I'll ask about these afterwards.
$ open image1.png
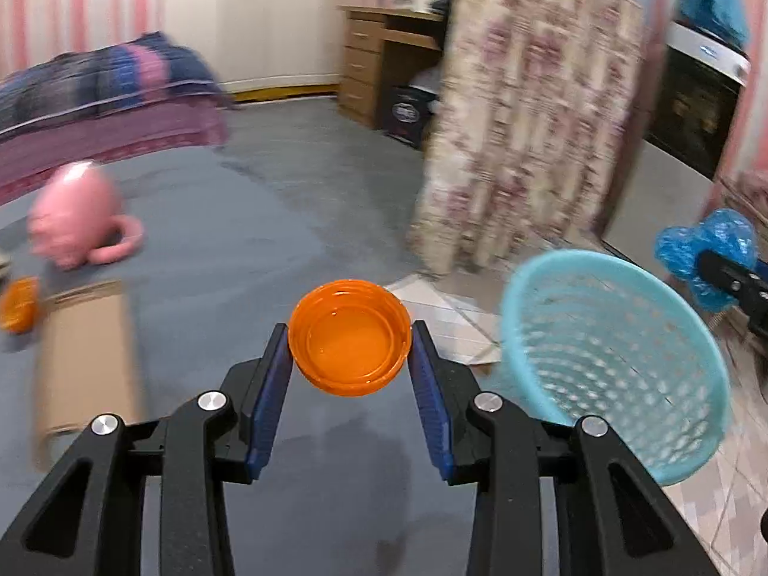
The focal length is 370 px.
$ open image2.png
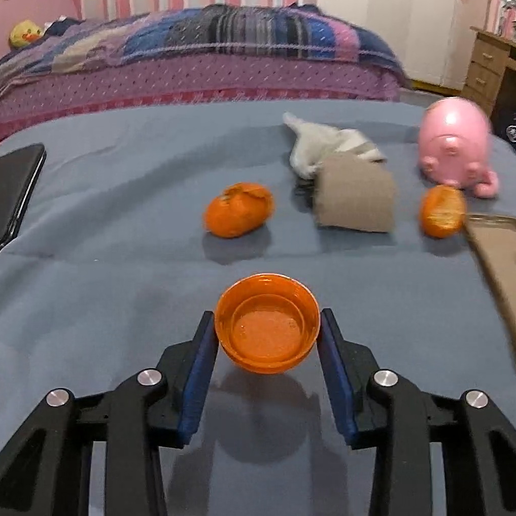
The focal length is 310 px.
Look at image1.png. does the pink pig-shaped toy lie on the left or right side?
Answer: left
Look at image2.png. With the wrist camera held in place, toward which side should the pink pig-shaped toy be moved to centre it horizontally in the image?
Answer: left
